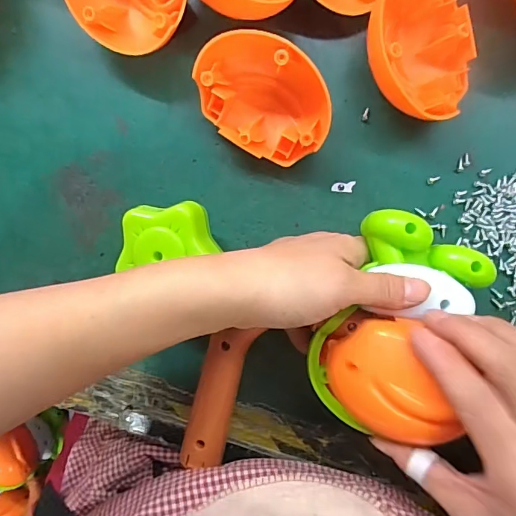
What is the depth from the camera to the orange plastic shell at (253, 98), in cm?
28.7
